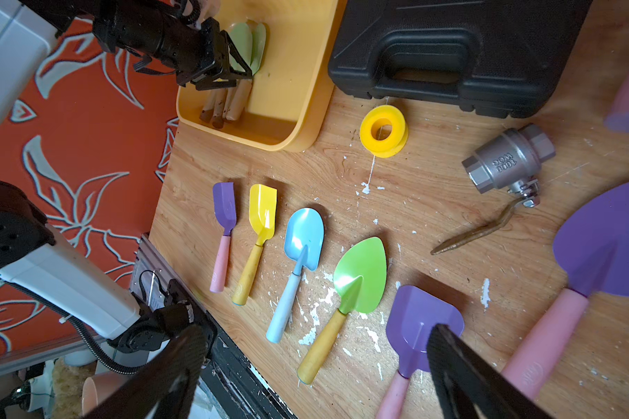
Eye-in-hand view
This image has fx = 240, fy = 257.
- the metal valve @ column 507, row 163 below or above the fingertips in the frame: above
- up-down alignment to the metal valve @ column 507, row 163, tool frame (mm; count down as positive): -22
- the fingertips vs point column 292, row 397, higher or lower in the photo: higher
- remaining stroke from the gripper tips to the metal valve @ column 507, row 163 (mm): 149
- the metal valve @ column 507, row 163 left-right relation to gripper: right
